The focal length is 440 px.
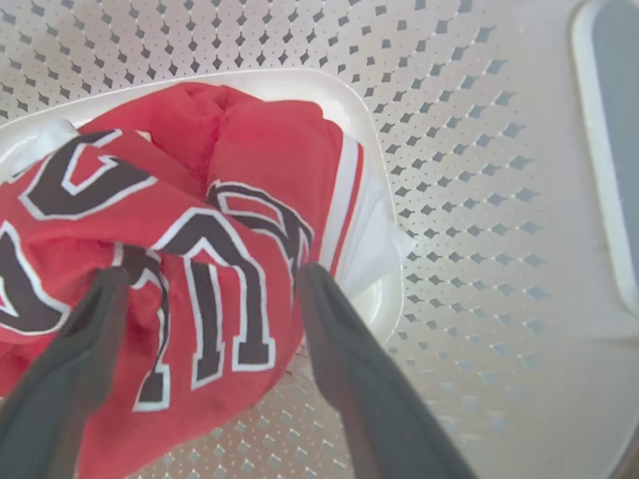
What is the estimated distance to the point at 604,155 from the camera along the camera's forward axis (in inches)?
6.16

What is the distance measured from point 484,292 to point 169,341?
0.149 m

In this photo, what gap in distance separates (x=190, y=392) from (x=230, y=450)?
0.111m

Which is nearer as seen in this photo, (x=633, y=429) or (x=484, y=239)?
(x=633, y=429)

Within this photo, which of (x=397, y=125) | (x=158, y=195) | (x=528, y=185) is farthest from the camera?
(x=397, y=125)

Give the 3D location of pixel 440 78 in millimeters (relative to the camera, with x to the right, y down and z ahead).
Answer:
(52, -71, 210)

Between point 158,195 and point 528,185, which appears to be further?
point 528,185

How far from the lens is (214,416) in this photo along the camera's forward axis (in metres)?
0.125

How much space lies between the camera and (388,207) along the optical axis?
26.3 centimetres

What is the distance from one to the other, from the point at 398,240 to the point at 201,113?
13.2 centimetres

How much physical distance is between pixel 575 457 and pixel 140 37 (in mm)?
235

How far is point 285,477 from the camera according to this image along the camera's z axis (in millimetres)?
193

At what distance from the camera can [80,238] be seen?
0.362ft

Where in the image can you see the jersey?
(208, 166)

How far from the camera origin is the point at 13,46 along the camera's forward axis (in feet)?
0.566

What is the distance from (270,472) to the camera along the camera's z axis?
19.7 centimetres

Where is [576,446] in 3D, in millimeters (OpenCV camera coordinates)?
(81, 66, 155)

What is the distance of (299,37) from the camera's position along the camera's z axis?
8.63 inches
